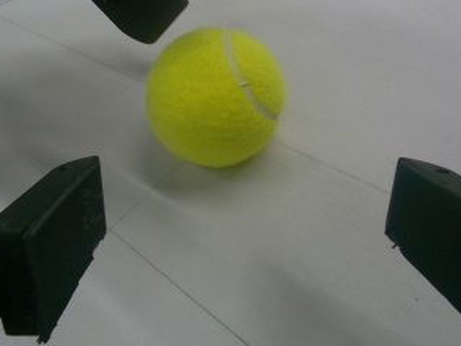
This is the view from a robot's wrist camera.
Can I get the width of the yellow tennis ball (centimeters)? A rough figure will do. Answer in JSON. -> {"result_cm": 6}
